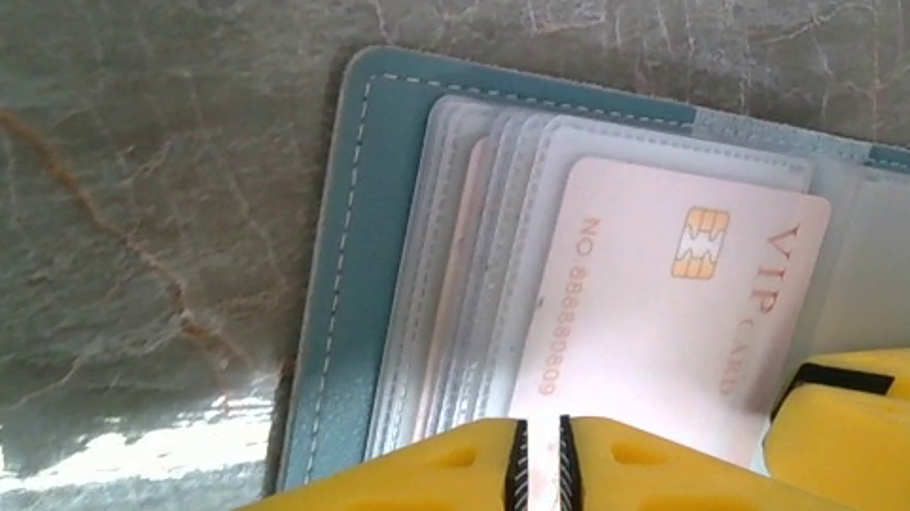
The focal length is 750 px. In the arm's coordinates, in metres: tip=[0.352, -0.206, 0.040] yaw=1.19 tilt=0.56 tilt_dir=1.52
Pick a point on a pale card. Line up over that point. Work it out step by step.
Pale card: at (676, 288)
Spot straight below the gripper: (491, 395)
Gap right in the image ≈ 0.032 m
Gap up in the image ≈ 0.009 m
Image right, in the arm's axes = (cos(yaw), sin(yaw)) = (cos(1.19), sin(1.19)) = (0.372, 0.928)
Image up, in the arm's axes = (-sin(yaw), cos(yaw)) = (-0.928, 0.372)
Move = gap right × image right + gap up × image up = 0.032 × (0.372, 0.928) + 0.009 × (-0.928, 0.372) = (0.004, 0.033) m
New position = tip + move = (0.352, -0.206) + (0.004, 0.033) = (0.356, -0.173) m
Length of the move = √(0.004² + 0.033²) = 0.033 m
Lined up to begin with (within 0.02 m)? 0.033 ≥ 0.02, so no
